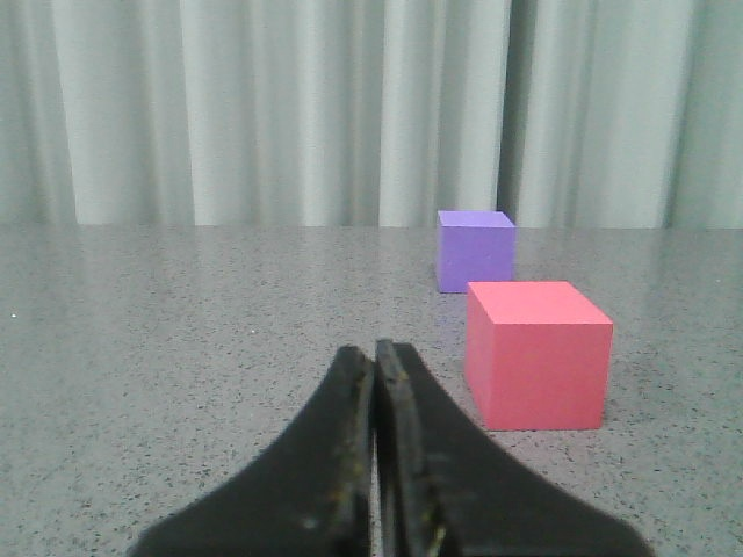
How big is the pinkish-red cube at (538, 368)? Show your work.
Physical size ~ 8.1 cm
Opposite edges: (538, 282), (538, 428)
Size in pixels = 428 - 282 = 146 px
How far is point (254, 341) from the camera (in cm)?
39.5
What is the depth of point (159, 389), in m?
0.333
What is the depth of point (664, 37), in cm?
65.9
